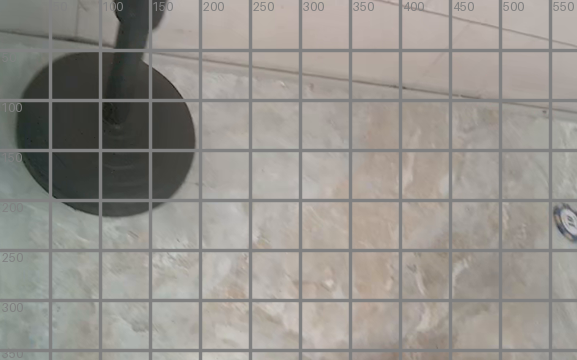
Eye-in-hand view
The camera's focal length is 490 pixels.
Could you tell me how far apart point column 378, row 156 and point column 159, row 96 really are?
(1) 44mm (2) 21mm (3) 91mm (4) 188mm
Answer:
4
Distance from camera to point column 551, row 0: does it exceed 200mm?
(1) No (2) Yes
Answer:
2
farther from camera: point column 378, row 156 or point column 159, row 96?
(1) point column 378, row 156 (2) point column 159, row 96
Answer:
1
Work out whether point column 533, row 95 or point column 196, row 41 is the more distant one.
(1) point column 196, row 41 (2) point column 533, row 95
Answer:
2
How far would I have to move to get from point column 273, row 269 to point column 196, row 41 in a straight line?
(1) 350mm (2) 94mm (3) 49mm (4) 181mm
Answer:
4
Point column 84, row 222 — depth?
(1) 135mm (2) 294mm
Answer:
2
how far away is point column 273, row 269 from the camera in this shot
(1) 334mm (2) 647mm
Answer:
1
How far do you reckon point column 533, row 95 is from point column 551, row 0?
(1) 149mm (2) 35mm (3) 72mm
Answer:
1
